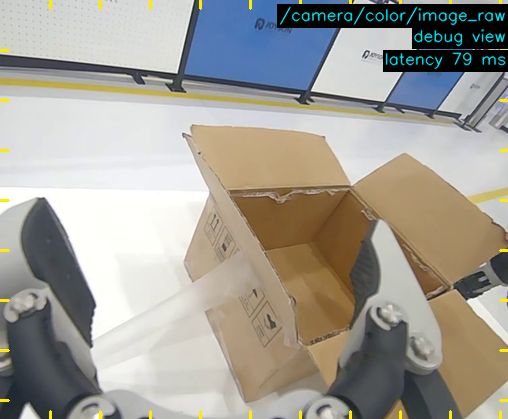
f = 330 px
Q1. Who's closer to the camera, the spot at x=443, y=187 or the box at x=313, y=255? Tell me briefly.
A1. The closer one is the spot at x=443, y=187.

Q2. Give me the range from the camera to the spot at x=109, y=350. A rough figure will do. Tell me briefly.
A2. 39cm, roughly.

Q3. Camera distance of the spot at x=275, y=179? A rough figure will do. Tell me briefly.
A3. Approximately 53cm.

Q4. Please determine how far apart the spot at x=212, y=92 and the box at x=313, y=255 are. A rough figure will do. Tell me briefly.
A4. Approximately 243cm.

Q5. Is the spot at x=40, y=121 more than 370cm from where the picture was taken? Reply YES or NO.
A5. NO

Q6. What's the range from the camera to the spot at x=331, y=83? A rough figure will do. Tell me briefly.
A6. I'd say 341cm.

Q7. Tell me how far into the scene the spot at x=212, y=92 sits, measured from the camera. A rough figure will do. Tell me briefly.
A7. Around 278cm.

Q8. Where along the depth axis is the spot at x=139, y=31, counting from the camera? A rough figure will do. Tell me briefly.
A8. That's 214cm.

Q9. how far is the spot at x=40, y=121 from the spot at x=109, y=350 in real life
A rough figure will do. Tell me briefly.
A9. Looks like 173cm.

